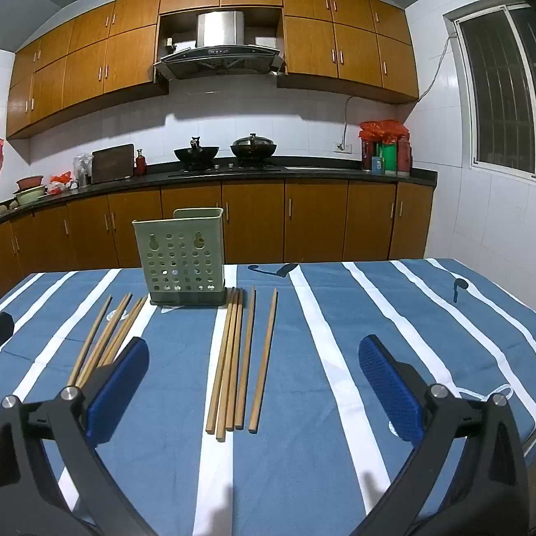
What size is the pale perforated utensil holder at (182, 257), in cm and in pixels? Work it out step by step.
Actual size ≈ 15.6 cm
Edge pixels: (177, 209), (180, 304)
Size in pixels = √((180 − 177)² + (304 − 209)²) = 95 px
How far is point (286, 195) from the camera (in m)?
1.496
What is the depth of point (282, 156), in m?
1.911
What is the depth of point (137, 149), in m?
1.791
